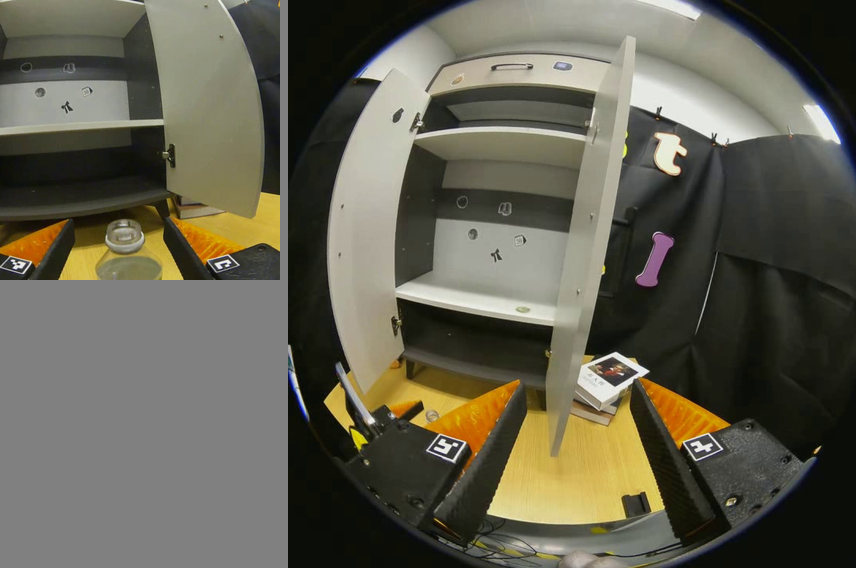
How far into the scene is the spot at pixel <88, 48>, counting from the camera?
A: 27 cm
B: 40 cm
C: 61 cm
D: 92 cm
C

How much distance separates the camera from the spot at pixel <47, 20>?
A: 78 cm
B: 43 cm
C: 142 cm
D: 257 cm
B

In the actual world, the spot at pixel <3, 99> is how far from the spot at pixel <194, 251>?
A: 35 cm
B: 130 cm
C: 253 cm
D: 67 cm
D

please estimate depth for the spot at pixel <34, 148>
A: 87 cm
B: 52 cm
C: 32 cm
B

